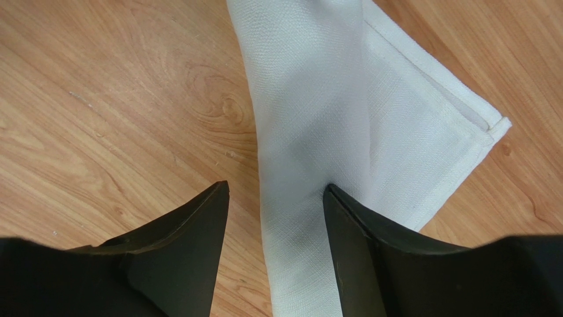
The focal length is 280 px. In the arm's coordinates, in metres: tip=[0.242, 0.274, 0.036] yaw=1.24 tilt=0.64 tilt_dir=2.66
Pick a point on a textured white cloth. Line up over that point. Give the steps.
Textured white cloth: at (374, 126)
Going straight down, the gripper lands at: (276, 189)
Offset right in the image ≈ 0.061 m
Offset up in the image ≈ 0.029 m
Image right, in the arm's axes = (cos(yaw), sin(yaw)) = (cos(1.24), sin(1.24)) = (0.325, 0.946)
Image up, in the arm's axes = (-sin(yaw), cos(yaw)) = (-0.946, 0.325)
Move = offset right × image right + offset up × image up = 0.061 × (0.325, 0.946) + 0.029 × (-0.946, 0.325) = (-0.008, 0.067) m
Target = tip + move = (0.242, 0.274) + (-0.008, 0.067) = (0.234, 0.341) m
Distance to move = √((-0.008)² + 0.067²) = 0.067 m
Lined up before the move (within 0.02 m)? 0.067 ≥ 0.02, so no
